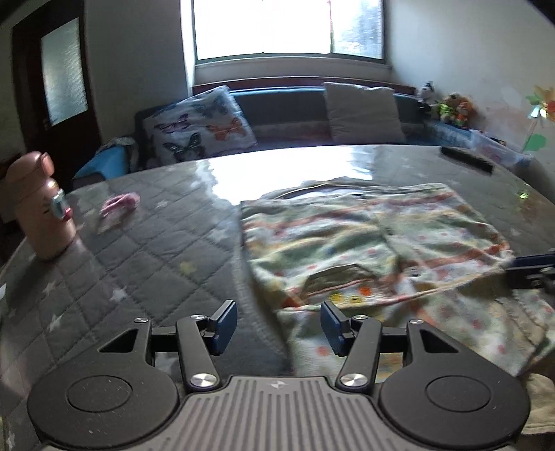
[request] The quilted table at [146, 264]: how much farther than pixel [479, 351]?
[reply] 0.12m
[request] distance from camera to the patterned garment at [375, 250]?
[reply] 0.26m
[request] Tell me which of pixel [401, 50] and pixel [107, 218] sits nearer to the lens.
[reply] pixel [107, 218]
[request] Estimate depth: pixel [331, 30].
[reply] 1.94m
[request] Say the depth of pixel [335, 77].
[reply] 2.01m
[request] Estimate the distance from the camera to pixel [218, 41].
[reply] 1.86m
[request] Give the depth of pixel [221, 62] relative to the camera.
[reply] 1.89m
